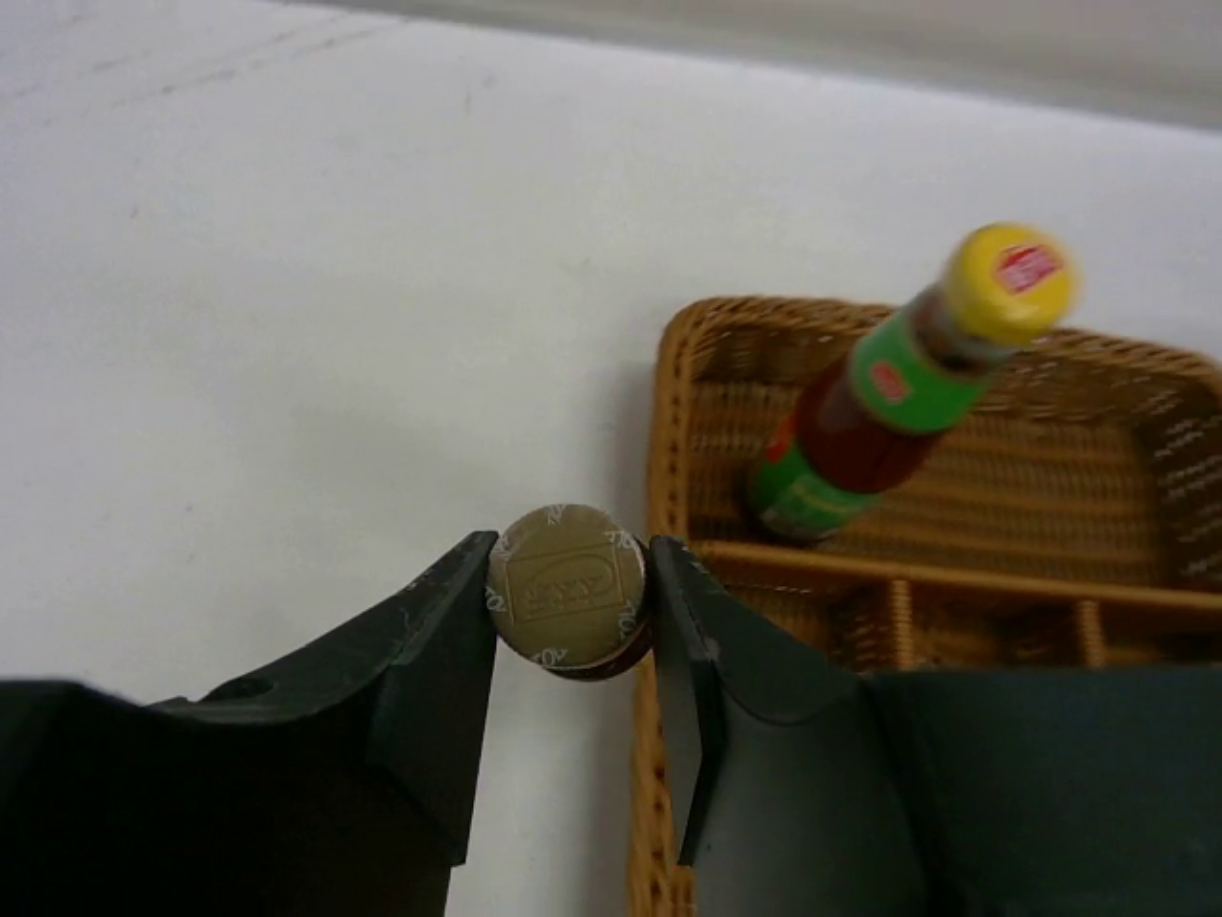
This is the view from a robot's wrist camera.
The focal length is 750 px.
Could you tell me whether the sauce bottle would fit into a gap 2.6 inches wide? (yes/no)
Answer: Yes.
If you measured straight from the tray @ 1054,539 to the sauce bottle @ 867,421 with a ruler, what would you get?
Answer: 7.8 inches.
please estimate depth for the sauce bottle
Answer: 9.9 inches.
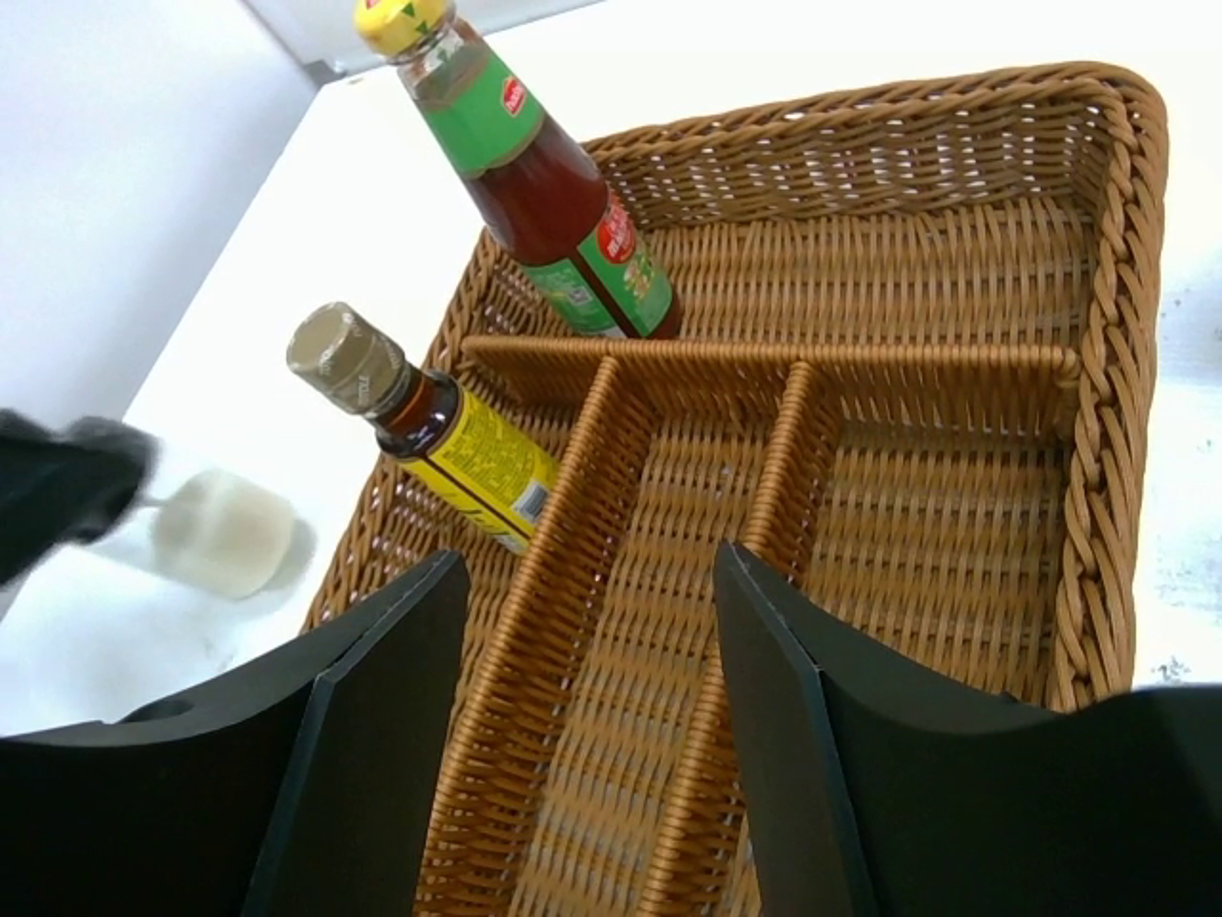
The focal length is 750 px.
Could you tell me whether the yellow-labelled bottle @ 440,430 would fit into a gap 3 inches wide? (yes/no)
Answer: Yes.
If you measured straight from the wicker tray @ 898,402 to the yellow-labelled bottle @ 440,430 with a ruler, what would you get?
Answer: 6.6 inches.
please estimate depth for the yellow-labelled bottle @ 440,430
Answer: 10.5 inches.
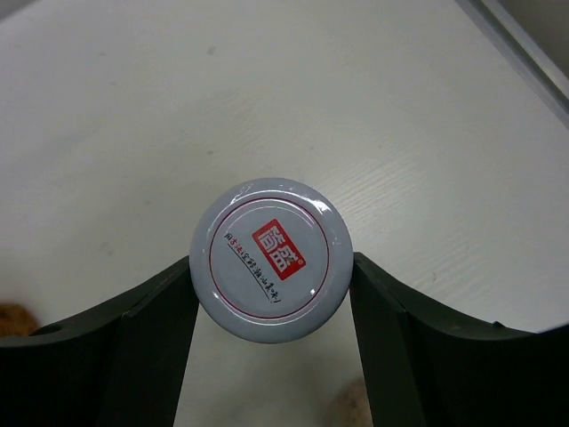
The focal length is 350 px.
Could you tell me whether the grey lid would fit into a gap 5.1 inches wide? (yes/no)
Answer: Yes.
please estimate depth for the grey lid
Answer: 5.0 inches.
